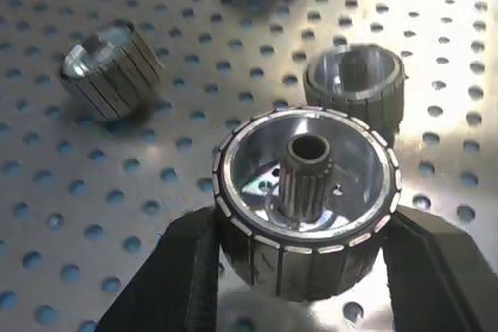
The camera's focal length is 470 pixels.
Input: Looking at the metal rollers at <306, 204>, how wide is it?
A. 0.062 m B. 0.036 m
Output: B
